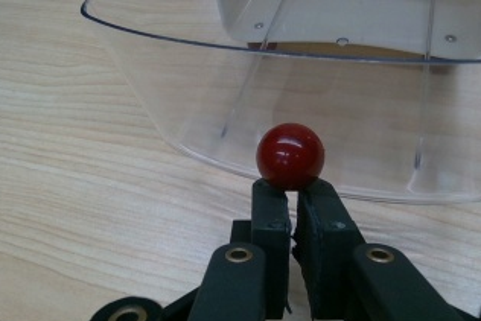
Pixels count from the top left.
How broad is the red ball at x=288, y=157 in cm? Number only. 1.9
